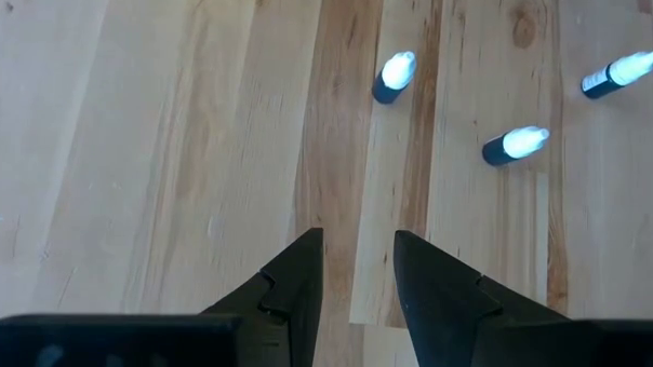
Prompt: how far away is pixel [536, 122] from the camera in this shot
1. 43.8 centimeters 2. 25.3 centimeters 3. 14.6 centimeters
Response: 2. 25.3 centimeters

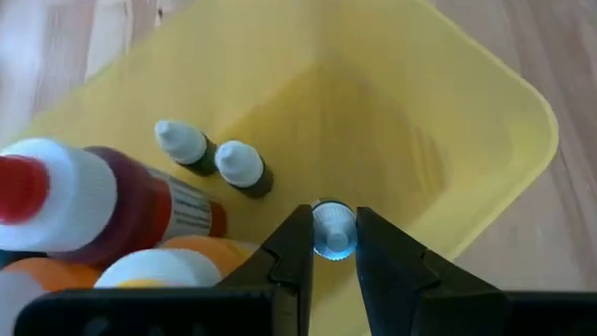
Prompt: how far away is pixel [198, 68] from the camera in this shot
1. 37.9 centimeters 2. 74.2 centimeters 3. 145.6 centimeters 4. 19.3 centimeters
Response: 4. 19.3 centimeters

